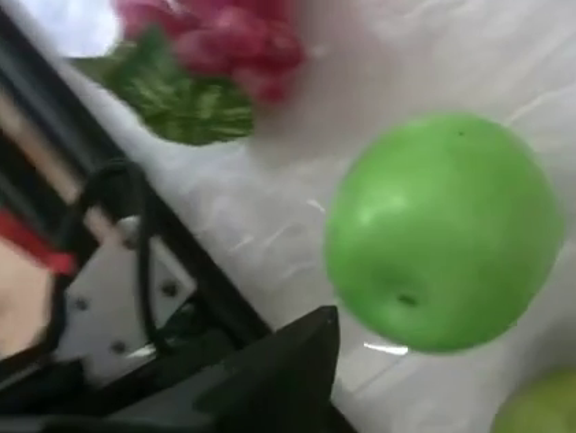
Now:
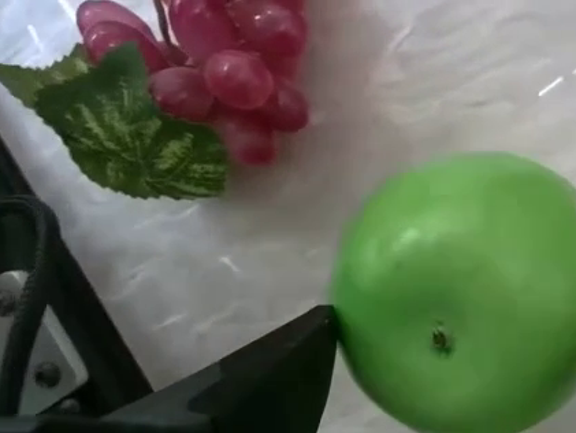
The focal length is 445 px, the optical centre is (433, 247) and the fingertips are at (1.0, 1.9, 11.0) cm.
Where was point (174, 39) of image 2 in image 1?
[185, 6]
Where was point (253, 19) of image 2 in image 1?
out of view
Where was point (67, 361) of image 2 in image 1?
[178, 279]
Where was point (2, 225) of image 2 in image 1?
[112, 184]
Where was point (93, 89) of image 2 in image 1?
[139, 64]
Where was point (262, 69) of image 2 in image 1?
[253, 19]
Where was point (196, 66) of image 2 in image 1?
[207, 26]
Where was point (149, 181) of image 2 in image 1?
[200, 130]
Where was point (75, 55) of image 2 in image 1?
[120, 40]
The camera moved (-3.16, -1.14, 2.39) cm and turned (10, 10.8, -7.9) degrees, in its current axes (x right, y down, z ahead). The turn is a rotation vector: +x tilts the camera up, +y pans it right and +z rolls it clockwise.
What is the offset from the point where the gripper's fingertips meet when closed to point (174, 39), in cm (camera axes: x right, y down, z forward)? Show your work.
Same point in image 1: (185, 6)
Lens distortion: small
With the camera's turn undone = (185, 6) rotated by (-10, -10.8, 7.9) degrees = (123, 39)
Parallax in x = 123 − 174 = -51 px
Pixels from centre = 123 − 433 = -310 px
Depth = (focal length × move right − pixels from centre × move ahead) ÷ parallax = (445 × (-3.16) − (-310) × 2.39) ÷ (-51) = (-1406.2 − (-740.9)) ÷ (-51) = -665.3 ÷ (-51) = 13.0 cm
Right of the camera = (x − centre x) × depth ÷ focal length = (174 − 433) × 13.0 ÷ 445 = -7.6 cm
Down from the camera = (y − centre y) × depth ÷ focal length = (39 − 247) × 13.0 ÷ 445 = -6.1 cm
From the fingertips = (right, down, depth) − fingertips = (-7.6, -6.1, 13.0) − (1.0, 1.9, 11.0) = (-8.6, -8.0, 2.0) cm
Between the fingers? no
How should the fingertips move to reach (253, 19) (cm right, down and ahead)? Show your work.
Same point in image 1: out of view, so can't triangulate
Depth by eye ≈ 12.6 cm
Right of the camera = (x − centre x) × depth ÷ focal length = (253 − 433) × 12.6 ÷ 445 = -5.1 cm
Down from the camera = (y − centre y) × depth ÷ focal length = (19 − 247) × 12.6 ÷ 445 = -6.5 cm
From the fingertips = (right, down, depth) − fingertips = (-5.1, -6.5, 12.6) − (1.0, 1.9, 11.0) = (-6.1, -8.4, 1.6) cm
Between the fingers? no
